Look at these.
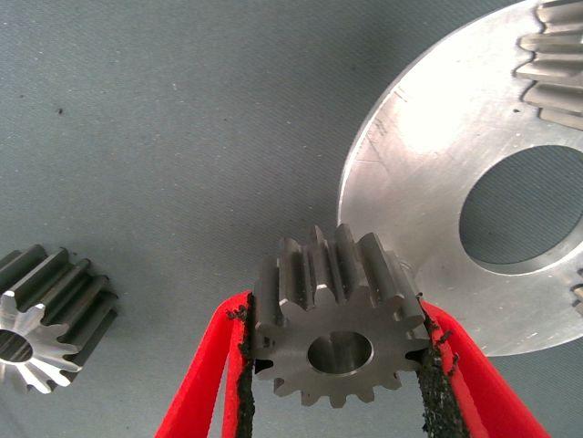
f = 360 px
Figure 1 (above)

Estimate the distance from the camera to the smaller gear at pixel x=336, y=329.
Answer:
7.8 centimeters
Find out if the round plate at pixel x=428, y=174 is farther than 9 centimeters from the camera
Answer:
yes
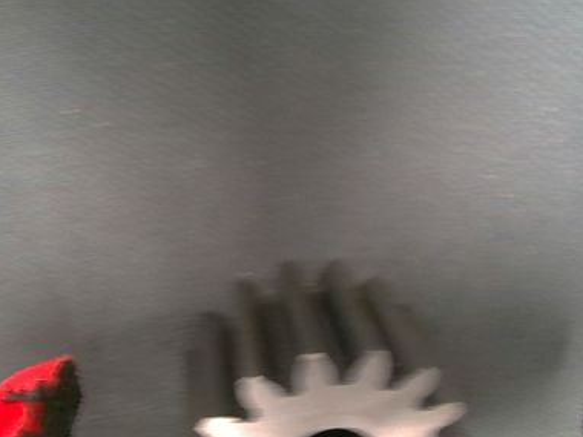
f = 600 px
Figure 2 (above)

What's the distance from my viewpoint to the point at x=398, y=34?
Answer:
8.7 centimeters
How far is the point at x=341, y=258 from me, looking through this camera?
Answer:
10.1 centimeters
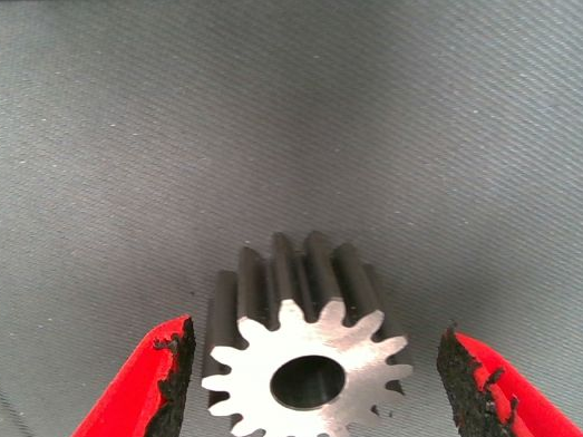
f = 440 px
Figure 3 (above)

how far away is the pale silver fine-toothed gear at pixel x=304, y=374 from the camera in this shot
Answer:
9.4 centimeters
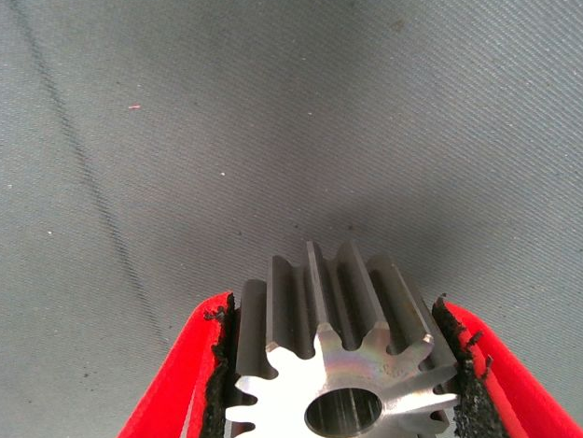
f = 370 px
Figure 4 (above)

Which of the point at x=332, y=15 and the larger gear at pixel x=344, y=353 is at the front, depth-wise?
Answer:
the larger gear at pixel x=344, y=353
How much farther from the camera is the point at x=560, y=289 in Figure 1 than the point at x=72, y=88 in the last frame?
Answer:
5.2 centimeters
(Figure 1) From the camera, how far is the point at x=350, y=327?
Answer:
7.8 centimeters
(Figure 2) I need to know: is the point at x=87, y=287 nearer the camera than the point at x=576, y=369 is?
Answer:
yes
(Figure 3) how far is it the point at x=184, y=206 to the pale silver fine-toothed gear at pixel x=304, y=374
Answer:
4.5 centimeters
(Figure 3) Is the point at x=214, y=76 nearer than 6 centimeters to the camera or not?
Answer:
no
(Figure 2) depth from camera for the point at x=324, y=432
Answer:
9.6 centimeters
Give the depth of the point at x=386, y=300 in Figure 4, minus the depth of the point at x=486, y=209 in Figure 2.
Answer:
-2.3 centimeters
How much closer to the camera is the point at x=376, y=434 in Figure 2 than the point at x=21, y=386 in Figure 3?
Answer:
2.6 centimeters
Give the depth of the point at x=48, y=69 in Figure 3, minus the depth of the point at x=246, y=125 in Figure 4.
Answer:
-2.2 centimeters
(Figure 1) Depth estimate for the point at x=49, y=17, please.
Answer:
10.6 centimeters
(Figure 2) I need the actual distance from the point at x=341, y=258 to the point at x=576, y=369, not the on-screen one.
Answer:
5.9 centimeters
